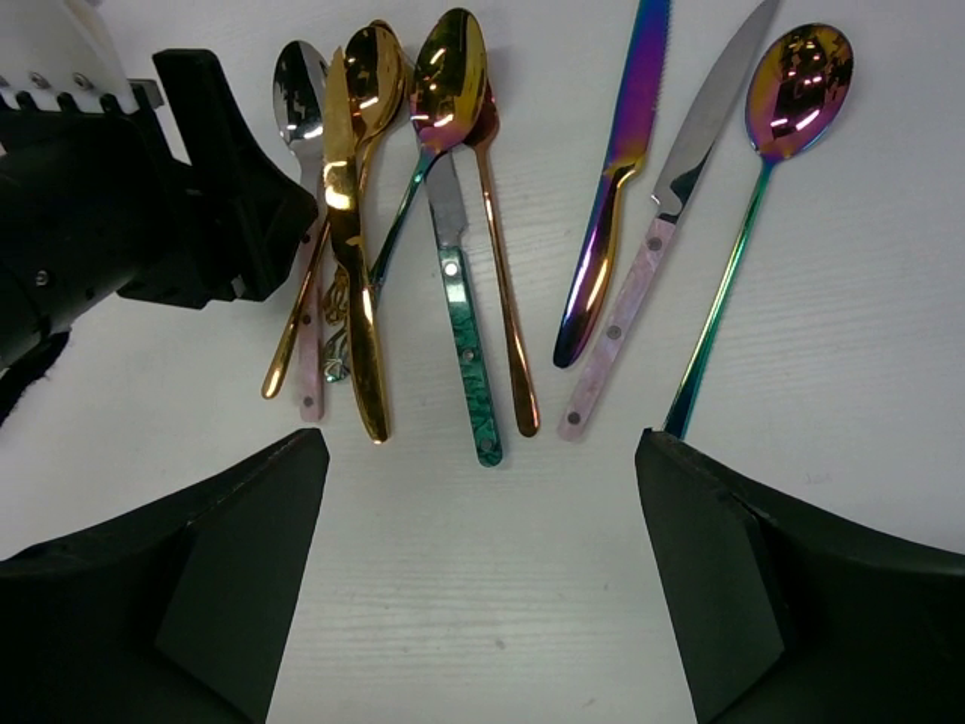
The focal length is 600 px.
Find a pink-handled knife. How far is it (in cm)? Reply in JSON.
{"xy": [712, 106], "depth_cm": 27.8}
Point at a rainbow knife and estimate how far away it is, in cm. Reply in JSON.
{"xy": [631, 131], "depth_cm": 28.7}
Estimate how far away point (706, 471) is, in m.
0.109
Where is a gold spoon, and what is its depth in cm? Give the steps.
Position in the image: (484, 134)
Edge pixels: (479, 112), (523, 435)
Apparent size = √((523 − 479)² + (435 − 112)²) = 326 px
Physical size ≈ 16.9 cm
Distance = focal length × physical size ÷ apparent size = 600 × 16.9 ÷ 326 = 31.1 cm
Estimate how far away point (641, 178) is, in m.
0.288
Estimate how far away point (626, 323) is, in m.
0.284
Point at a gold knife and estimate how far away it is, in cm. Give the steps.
Position in the image: (340, 177)
Edge pixels: (328, 76), (373, 439)
Apparent size = √((373 − 328)² + (439 − 76)²) = 366 px
Physical size ≈ 20.0 cm
Distance = focal length × physical size ÷ apparent size = 600 × 20.0 ÷ 366 = 32.8 cm
